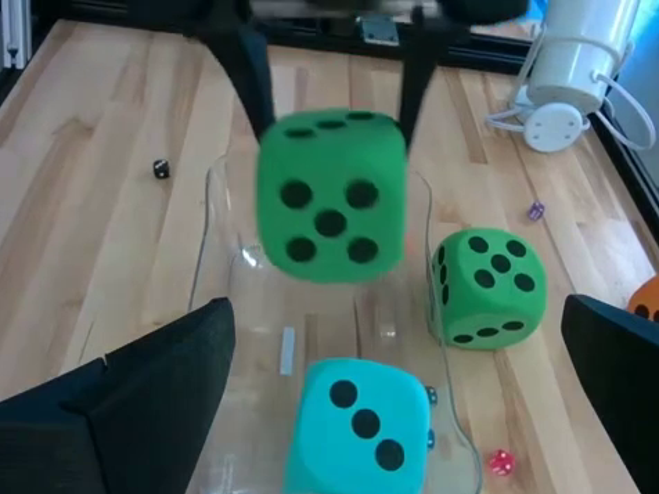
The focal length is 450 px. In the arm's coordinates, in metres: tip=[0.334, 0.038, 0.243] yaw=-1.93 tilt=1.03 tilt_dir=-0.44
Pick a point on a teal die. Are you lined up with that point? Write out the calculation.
Teal die: pixel (357, 457)
Spot straight below the gripper: (348, 478)
Error right in the picture ~ 0.005 m
Error up in the picture ~ 0.010 m
Picture right, in the arm's axes = (cos(yaw), sin(yaw)) = (cos(-1.93), sin(-1.93)) = (-0.352, -0.936)
Picture up, in the arm's axes = (-sin(yaw), cos(yaw)) = (0.936, -0.352)
Move = error right * picture right + error up * picture up = 0.005 * (-0.352, -0.936) + 0.010 * (0.936, -0.352) = (0.008, -0.008) m
Goal = tip + move = (0.334, 0.038) + (0.008, -0.008) = (0.342, 0.030) m
Distance to move = sqrt(0.008**2 + (-0.008)**2) = 0.011 m
Lined up (within 0.02 m)? 0.011 < 0.02, so yes
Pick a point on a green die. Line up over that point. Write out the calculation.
Green die: pixel (332, 159)
Spot straight below the gripper: (348, 478)
Error right in the picture ~ -0.022 m
Error up in the picture ~ 0.115 m
Picture right, in the arm's axes = (cos(yaw), sin(yaw)) = (cos(-1.93), sin(-1.93)) = (-0.352, -0.936)
Picture up, in the arm's axes = (-sin(yaw), cos(yaw)) = (0.936, -0.352)
Move = error right * picture right + error up * picture up = -0.022 * (-0.352, -0.936) + 0.115 * (0.936, -0.352) = (0.115, -0.020) m
Goal = tip + move = (0.334, 0.038) + (0.115, -0.020) = (0.449, 0.018) m
Distance to move = sqrt(0.115**2 + (-0.020)**2) = 0.117 m
Lined up to begin with (within 0.02 m)? 0.117 >= 0.02, so no
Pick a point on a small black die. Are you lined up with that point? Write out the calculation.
Small black die: pixel (159, 165)
Spot straight below the gripper: (348, 478)
Error right in the picture ~ -0.188 m
Error up in the picture ~ 0.284 m
Picture right, in the arm's axes = (cos(yaw), sin(yaw)) = (cos(-1.93), sin(-1.93)) = (-0.352, -0.936)
Picture up, in the arm's axes = (-sin(yaw), cos(yaw)) = (0.936, -0.352)
Move = error right * picture right + error up * picture up = -0.188 * (-0.352, -0.936) + 0.284 * (0.936, -0.352) = (0.332, 0.076) m
Goal = tip + move = (0.334, 0.038) + (0.332, 0.076) = (0.666, 0.114) m
Distance to move = sqrt(0.332**2 + 0.076**2) = 0.341 m
Lined up (within 0.02 m)? 0.341 >= 0.02, so no
